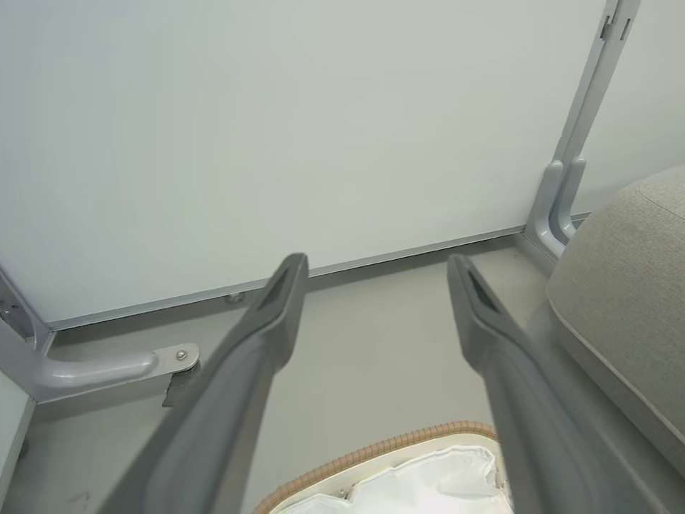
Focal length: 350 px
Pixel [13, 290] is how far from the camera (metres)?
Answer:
0.502m
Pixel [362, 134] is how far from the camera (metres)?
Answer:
0.518m
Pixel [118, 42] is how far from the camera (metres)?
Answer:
0.371m
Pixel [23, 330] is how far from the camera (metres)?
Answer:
0.531m
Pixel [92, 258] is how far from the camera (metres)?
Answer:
0.516m
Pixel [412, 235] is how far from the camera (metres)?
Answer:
0.678m
